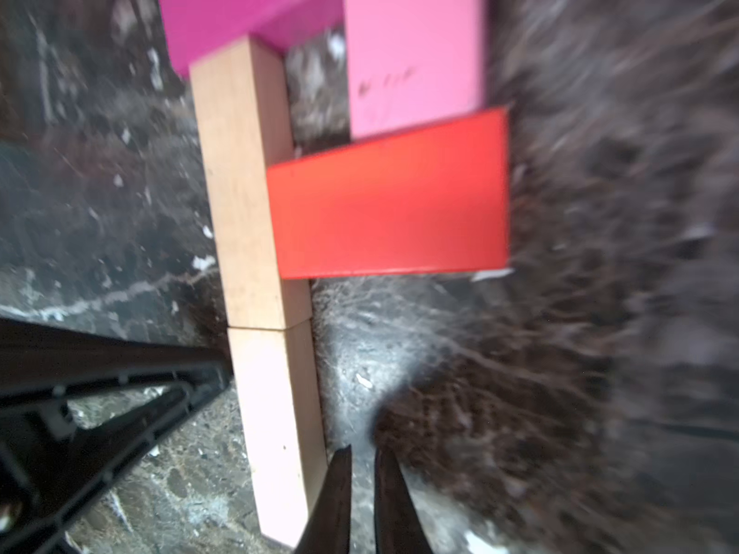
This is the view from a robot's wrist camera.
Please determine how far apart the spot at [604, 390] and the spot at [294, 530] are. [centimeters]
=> About 10.4 centimeters
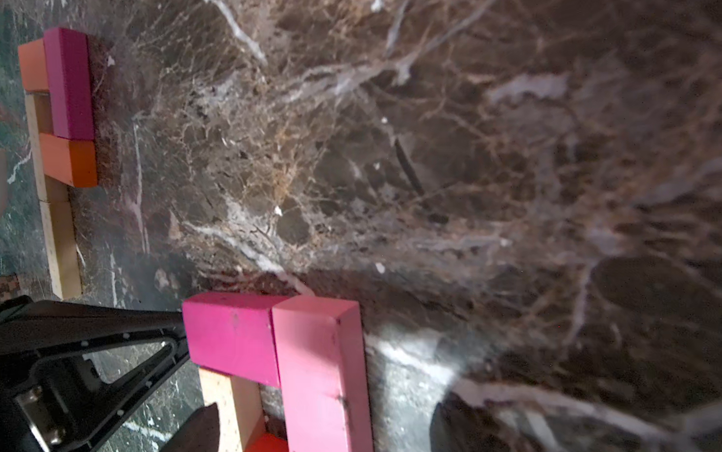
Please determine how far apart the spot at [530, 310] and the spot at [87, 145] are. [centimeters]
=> About 25.9 centimeters
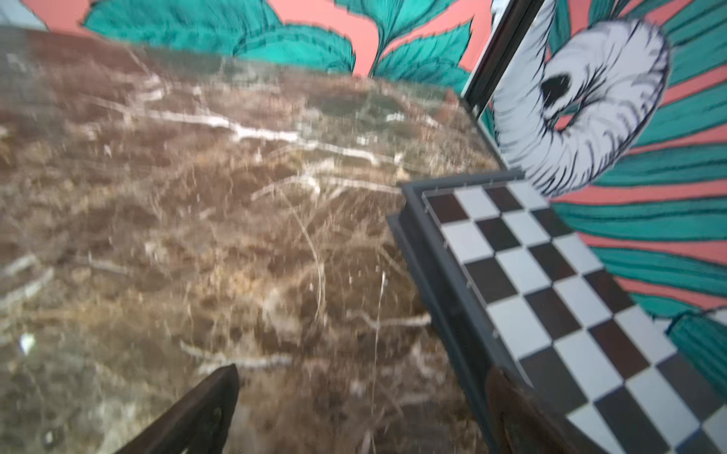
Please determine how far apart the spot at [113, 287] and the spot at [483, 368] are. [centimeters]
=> About 22.0 centimeters
